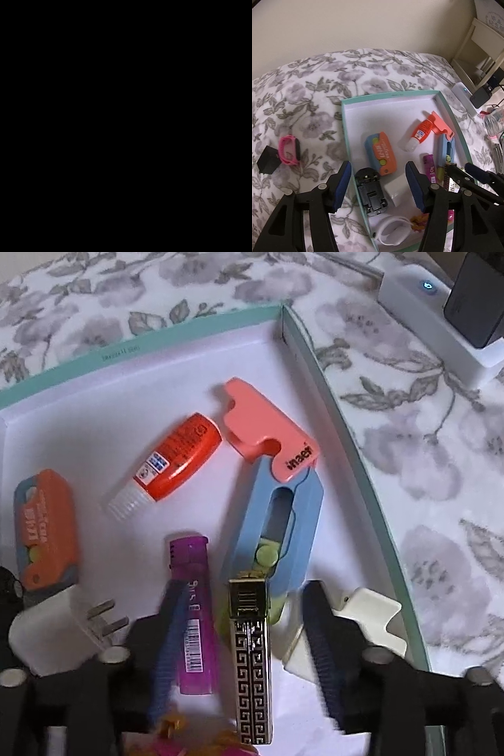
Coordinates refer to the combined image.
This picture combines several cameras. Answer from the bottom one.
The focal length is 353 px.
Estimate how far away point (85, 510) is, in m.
0.20
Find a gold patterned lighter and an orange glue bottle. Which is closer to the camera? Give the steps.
Gold patterned lighter: pixel (252, 656), depth ≈ 13.4 cm
Orange glue bottle: pixel (173, 456), depth ≈ 18.3 cm
Depths: 13.4 < 18.3
Closer: gold patterned lighter
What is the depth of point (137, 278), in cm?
28.0
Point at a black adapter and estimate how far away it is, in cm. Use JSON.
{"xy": [481, 293], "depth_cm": 15.8}
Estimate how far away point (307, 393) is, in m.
0.21
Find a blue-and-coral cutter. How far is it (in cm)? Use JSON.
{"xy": [278, 506], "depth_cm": 17.5}
